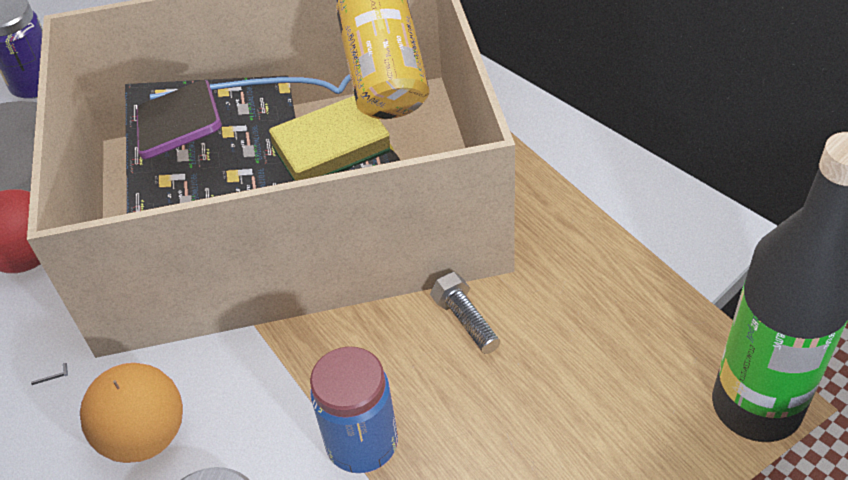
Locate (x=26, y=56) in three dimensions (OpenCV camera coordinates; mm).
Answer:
(-448, -207, 1113)

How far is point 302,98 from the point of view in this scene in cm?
111.4

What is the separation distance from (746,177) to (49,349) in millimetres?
938

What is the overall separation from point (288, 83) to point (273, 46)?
0.04 meters

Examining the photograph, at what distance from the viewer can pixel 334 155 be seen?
2.951 feet

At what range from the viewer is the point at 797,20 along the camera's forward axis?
1.16 m

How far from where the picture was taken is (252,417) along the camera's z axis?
0.86 m

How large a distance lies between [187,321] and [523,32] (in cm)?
84.9

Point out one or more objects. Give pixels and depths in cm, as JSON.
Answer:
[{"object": "phone", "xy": [176, 119], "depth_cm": 91.0}, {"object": "jar", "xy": [354, 409], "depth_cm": 74.3}]

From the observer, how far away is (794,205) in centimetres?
133.9

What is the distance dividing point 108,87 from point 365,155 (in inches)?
12.60

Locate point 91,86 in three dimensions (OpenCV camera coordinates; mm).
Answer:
(-351, -162, 1043)

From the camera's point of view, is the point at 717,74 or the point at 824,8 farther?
the point at 717,74

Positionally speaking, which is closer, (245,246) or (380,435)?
(380,435)

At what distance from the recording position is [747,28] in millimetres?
1222

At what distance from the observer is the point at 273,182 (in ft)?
3.11

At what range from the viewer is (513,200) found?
87.0cm

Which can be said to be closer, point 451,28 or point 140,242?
point 140,242
